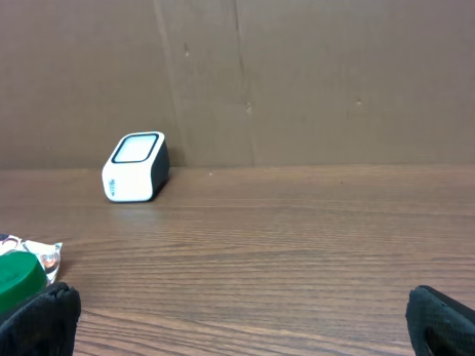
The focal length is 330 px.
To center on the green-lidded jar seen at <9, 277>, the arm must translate left.
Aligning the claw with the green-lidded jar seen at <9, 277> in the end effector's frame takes 208 millimetres left and 125 millimetres down.
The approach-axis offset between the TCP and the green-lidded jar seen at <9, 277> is 151 millimetres.
